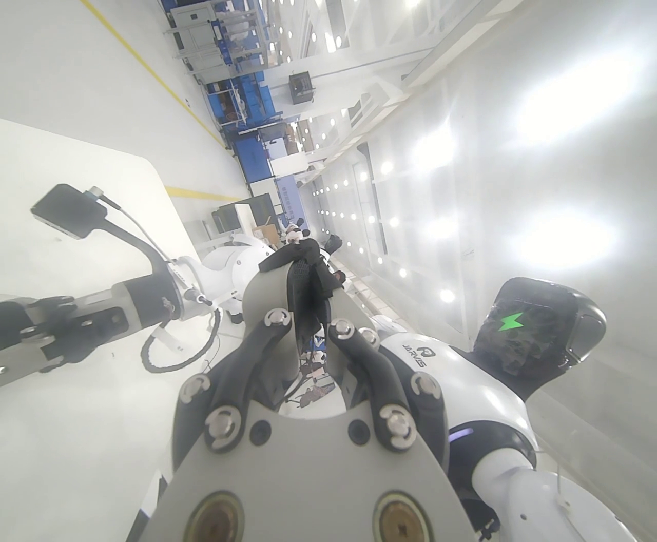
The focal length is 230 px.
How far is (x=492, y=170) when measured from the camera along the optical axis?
361.0 cm

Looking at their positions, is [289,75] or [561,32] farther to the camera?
[289,75]

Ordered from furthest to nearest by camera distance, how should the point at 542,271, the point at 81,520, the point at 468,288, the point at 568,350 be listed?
1. the point at 468,288
2. the point at 542,271
3. the point at 568,350
4. the point at 81,520

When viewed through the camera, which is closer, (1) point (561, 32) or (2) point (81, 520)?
(2) point (81, 520)

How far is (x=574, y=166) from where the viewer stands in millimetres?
2763

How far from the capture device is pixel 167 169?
7.396ft

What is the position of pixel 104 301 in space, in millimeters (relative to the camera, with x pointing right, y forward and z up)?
(-202, 218, -30)

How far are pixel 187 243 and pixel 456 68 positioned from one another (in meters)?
5.188

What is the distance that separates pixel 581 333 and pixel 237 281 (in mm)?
642

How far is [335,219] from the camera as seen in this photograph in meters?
7.228

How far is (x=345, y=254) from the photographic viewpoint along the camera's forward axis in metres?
7.393

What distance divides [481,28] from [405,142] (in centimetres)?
199.1

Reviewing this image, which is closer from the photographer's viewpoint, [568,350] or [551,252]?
[568,350]

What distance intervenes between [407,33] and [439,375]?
618.6 centimetres

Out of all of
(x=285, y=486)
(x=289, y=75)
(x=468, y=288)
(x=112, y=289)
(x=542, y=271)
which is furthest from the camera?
(x=289, y=75)

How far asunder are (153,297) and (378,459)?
26.7cm

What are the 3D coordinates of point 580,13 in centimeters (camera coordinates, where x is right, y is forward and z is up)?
(283.8, 244.7, 274.0)

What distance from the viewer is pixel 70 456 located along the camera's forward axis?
0.294 m

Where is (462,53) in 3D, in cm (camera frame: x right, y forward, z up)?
(233.7, 364.5, 344.3)

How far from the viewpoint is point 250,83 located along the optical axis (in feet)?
15.944

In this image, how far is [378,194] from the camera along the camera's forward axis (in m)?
6.443

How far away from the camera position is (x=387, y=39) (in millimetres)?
4495

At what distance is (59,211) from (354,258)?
741.9 cm
